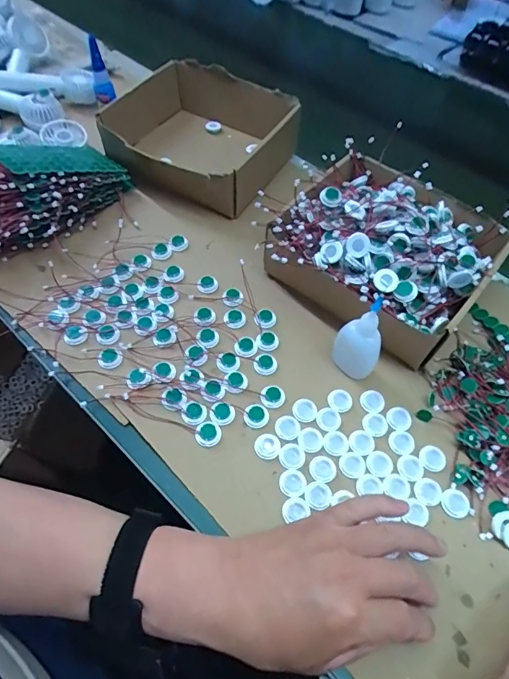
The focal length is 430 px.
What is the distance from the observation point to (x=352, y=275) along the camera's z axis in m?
0.419

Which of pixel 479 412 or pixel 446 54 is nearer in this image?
pixel 479 412

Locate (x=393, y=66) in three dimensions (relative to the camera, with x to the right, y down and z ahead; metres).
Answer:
(0.269, -0.528, 0.835)

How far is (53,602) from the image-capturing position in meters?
0.285

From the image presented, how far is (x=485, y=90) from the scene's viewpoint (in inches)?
30.44

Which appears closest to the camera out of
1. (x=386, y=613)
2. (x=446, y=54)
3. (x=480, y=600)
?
(x=386, y=613)

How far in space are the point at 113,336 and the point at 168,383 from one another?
83mm

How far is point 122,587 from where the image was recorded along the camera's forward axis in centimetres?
28.2

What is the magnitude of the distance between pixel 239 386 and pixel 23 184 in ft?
1.036

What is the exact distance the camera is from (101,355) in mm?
425

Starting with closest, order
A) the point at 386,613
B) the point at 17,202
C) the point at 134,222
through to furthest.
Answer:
1. the point at 386,613
2. the point at 17,202
3. the point at 134,222

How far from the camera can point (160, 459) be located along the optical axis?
0.386 metres

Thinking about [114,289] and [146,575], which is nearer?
[146,575]

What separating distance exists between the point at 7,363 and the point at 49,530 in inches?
42.51

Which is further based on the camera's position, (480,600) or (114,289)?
(114,289)

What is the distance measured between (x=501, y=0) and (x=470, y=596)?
117.3cm

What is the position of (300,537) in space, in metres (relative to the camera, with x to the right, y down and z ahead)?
(0.033, 0.140, 0.306)

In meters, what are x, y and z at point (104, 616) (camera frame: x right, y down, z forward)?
(-0.098, 0.181, 0.282)

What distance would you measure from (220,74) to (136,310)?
38.7cm

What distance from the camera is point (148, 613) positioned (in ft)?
0.919

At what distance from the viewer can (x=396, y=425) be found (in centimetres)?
40.4

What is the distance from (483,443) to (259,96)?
1.691ft

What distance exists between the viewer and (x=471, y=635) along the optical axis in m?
0.320
